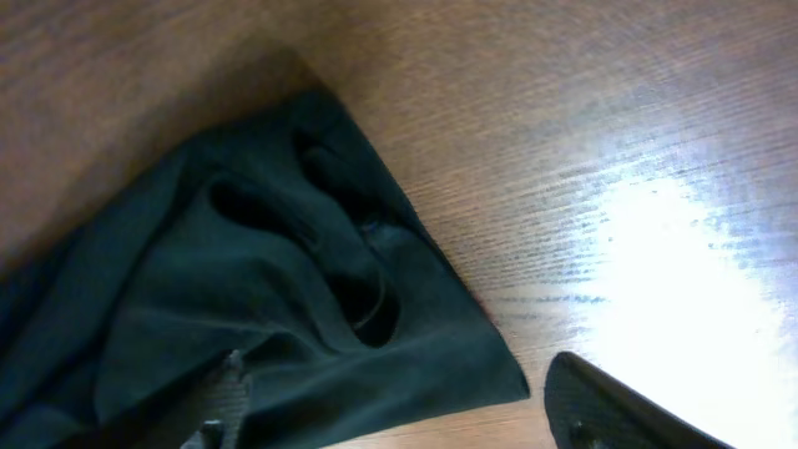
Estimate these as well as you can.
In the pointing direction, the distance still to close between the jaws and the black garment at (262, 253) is 3in.
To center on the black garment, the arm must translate left.
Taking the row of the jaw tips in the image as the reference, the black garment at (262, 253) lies above it.
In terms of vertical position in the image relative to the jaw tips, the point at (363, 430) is further down.
